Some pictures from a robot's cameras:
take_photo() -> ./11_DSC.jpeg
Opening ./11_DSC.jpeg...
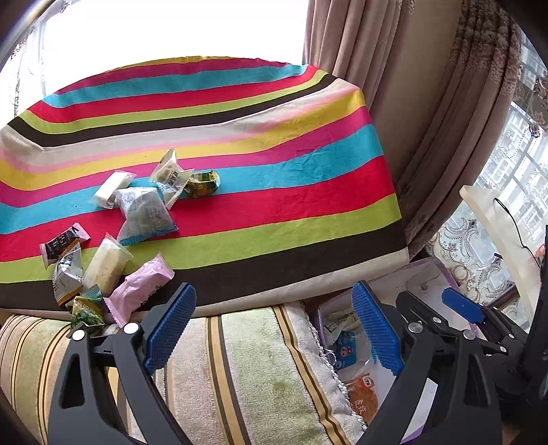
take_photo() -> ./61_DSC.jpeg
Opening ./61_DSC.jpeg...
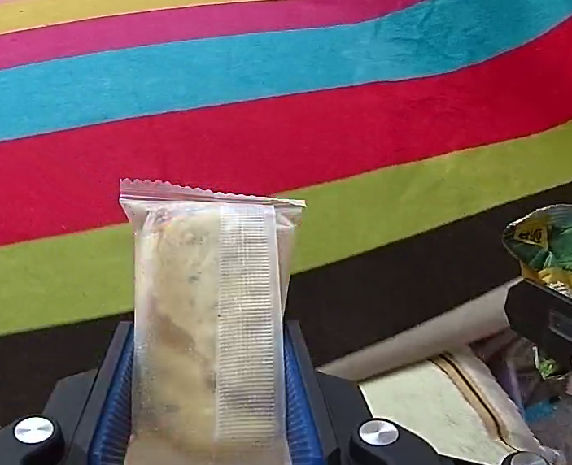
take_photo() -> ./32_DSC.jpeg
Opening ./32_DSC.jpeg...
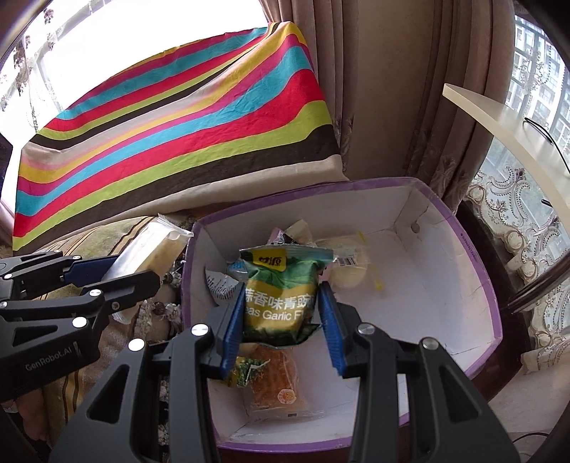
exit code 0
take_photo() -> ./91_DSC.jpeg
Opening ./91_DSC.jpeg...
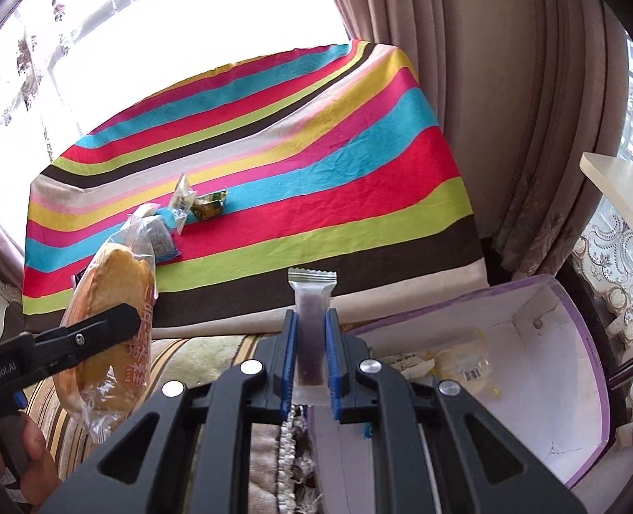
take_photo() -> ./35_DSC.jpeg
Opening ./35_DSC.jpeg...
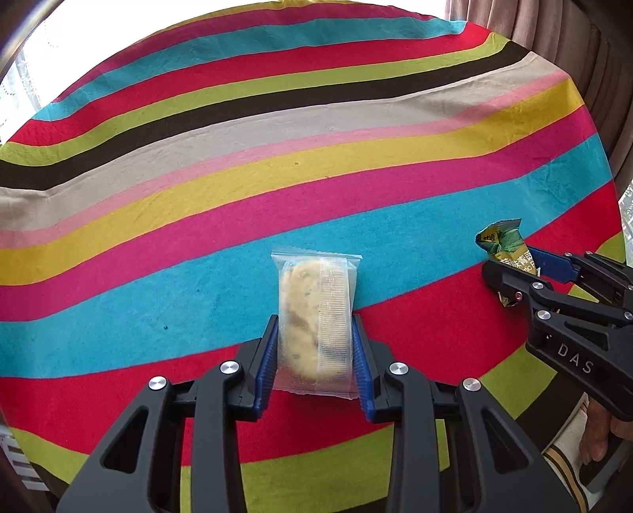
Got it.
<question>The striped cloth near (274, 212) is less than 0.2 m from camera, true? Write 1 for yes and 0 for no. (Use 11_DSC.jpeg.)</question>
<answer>0</answer>
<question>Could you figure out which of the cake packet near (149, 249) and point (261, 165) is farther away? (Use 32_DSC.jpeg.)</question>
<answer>point (261, 165)</answer>
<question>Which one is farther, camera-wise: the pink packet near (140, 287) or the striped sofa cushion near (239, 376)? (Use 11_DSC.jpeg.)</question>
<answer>the pink packet</answer>
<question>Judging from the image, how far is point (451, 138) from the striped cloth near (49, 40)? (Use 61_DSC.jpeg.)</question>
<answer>0.269 m</answer>
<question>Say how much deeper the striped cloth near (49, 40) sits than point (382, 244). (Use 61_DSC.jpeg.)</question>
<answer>0.040 m</answer>
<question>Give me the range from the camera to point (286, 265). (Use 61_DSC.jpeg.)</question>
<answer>0.122 m</answer>
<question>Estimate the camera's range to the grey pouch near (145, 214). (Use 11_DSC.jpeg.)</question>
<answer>0.212 m</answer>
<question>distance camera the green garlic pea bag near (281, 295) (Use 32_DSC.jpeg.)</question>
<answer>0.110 m</answer>
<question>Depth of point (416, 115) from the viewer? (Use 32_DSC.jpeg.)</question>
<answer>0.645 m</answer>
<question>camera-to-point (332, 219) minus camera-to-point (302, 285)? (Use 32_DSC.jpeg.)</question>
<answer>0.192 m</answer>
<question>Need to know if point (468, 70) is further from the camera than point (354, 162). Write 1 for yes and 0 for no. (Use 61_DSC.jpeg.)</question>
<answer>1</answer>
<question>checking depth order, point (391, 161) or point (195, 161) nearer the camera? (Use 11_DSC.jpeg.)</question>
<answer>point (195, 161)</answer>
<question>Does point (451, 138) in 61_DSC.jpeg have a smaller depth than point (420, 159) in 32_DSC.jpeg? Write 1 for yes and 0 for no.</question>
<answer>1</answer>
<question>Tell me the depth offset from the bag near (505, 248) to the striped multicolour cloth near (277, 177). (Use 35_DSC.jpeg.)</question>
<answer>0.062 m</answer>
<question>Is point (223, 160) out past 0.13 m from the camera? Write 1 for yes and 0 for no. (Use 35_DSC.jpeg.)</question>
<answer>1</answer>
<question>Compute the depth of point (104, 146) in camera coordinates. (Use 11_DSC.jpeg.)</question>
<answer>0.323 m</answer>
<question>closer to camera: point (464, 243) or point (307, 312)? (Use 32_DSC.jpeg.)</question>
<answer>point (307, 312)</answer>
